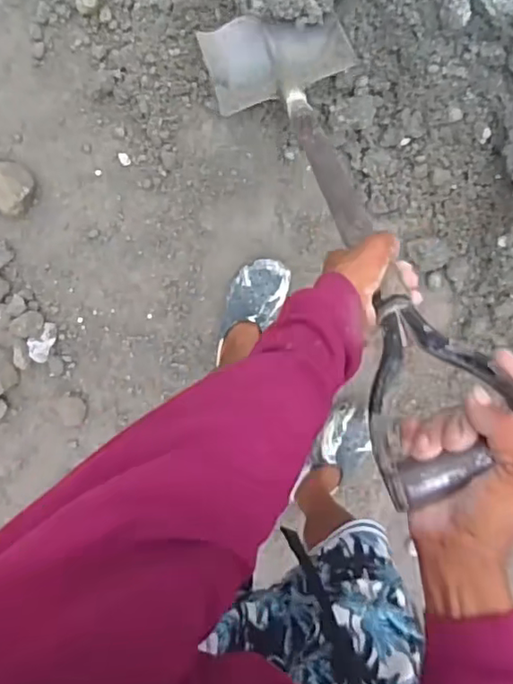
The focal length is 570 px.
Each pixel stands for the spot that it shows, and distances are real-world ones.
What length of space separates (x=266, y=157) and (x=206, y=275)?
0.894 feet

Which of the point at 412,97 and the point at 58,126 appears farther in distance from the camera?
the point at 58,126

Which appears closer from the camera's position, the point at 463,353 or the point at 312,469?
the point at 463,353

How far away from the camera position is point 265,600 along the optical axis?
58.0cm

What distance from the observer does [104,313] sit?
123.9 centimetres

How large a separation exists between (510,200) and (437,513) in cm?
83.8

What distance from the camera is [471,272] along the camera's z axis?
3.732ft

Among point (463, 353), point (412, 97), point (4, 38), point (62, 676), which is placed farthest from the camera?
point (4, 38)

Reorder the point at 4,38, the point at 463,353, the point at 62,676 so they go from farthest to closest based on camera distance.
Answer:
the point at 4,38
the point at 463,353
the point at 62,676

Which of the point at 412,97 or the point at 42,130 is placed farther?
the point at 42,130

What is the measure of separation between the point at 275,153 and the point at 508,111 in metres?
0.440

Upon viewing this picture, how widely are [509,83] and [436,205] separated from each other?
0.844 ft

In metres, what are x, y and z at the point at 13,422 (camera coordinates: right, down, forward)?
(-0.537, 0.174, 1.295)

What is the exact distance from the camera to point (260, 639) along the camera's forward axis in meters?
0.544

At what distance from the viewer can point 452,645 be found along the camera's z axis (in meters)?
0.359

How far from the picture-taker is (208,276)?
47.12 inches

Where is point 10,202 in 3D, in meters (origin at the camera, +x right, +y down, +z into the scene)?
(-0.499, -0.285, 1.152)

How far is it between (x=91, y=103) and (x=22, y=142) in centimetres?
16.9

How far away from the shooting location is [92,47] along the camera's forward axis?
1.122 m

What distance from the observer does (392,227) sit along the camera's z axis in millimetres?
1152

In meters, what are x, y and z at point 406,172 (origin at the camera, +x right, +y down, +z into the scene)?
(0.290, -0.327, 1.070)

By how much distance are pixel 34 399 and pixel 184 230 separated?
19.74 inches

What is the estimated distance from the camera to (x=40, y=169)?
118.9 cm
